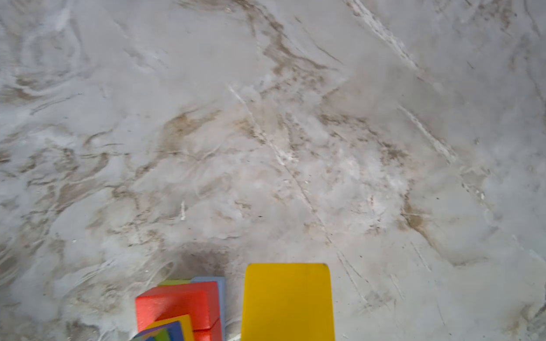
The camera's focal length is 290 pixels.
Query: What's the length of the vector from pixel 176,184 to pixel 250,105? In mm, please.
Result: ~100 millimetres
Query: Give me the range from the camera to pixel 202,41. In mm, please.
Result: ~297 millimetres
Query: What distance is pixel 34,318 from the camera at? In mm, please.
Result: ~287 millimetres
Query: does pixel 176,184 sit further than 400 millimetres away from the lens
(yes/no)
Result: no
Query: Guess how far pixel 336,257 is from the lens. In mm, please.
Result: ~263 millimetres
